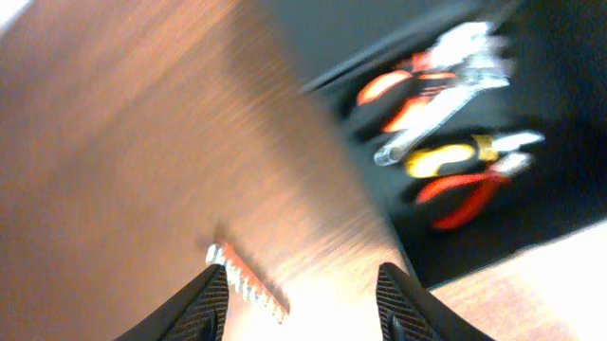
[INFO] the screwdriver @ (456, 157) len: 130 mm
[INFO] the screwdriver @ (456, 157) depth (from camera): 269 mm
